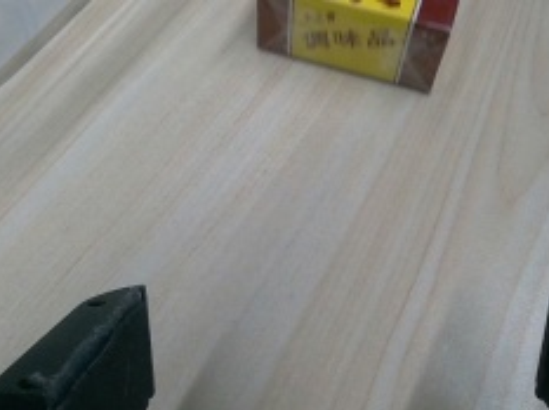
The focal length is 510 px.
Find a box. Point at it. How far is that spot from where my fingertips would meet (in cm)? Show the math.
Where the fingertips would meet: pixel (345, 317), depth ≈ 11.4 cm
Box: pixel (375, 38), depth ≈ 15.4 cm
Forward = object depth - fingertip depth = 15.4 - 11.4 = 4.0 cm
Right of the fingertips ≈ 1.3 cm
Down from the fingertips ≈ -8.1 cm
Distance = √(forward² + right² + down²) = √(4.0² + 1.3² + (-8.1)²) = 9.1 cm
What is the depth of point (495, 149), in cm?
15.6
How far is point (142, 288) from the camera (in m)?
0.091
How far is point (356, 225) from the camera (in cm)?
14.2
